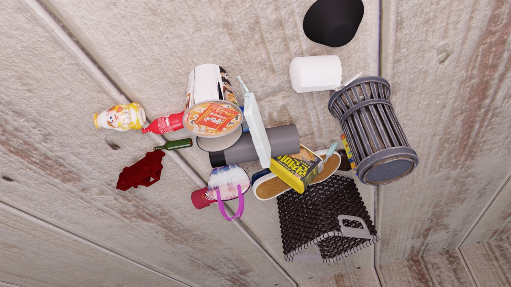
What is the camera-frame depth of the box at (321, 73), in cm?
80.6
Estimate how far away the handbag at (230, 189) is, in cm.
111.8
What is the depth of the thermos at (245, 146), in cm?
99.7
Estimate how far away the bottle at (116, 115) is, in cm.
83.6
